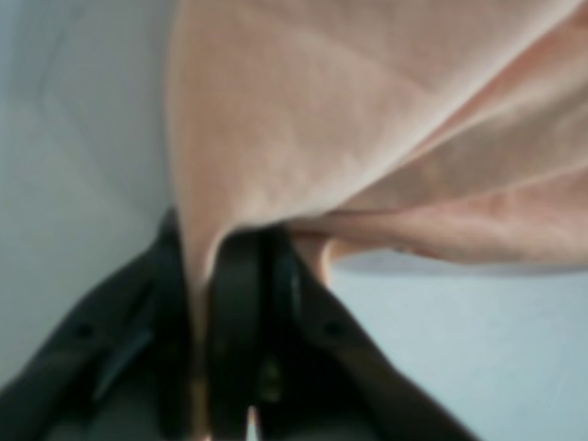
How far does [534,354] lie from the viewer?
0.152 m

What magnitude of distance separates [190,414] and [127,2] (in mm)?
85

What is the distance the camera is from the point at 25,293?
115 millimetres

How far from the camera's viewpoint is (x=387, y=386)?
7.4 centimetres

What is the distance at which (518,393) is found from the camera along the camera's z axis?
15.0 cm

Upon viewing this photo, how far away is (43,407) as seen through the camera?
0.208ft

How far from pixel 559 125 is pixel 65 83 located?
0.109 metres

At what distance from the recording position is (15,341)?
0.114 meters

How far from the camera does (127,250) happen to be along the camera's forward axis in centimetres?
12.1

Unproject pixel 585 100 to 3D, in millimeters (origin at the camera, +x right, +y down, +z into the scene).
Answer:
(64, -26, 136)

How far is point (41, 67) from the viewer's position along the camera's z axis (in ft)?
0.374

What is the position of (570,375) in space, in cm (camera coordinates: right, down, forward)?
(7.2, 4.1, 15.4)

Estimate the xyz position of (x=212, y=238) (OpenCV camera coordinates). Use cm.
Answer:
(-1.5, 0.3, 10.2)

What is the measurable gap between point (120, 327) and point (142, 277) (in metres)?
0.015

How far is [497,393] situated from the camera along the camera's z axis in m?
0.149
